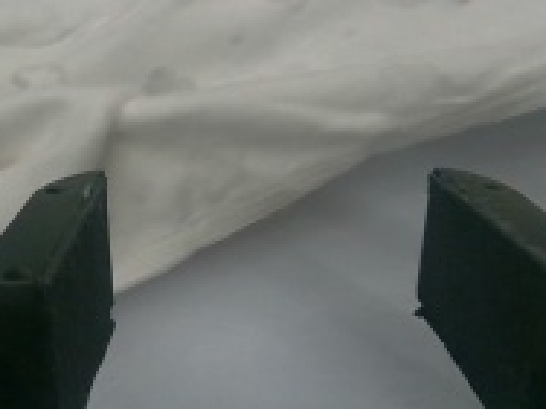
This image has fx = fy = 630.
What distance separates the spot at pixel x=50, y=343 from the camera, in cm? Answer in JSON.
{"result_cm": 7.2}
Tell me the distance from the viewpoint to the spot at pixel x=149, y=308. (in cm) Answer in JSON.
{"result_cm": 14.8}
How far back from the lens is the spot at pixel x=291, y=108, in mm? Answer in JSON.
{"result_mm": 152}
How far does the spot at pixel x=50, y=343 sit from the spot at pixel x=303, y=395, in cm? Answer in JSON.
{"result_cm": 7.4}
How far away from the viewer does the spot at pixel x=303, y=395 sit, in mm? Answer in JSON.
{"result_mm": 134}
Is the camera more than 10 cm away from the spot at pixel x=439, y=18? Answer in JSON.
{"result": true}
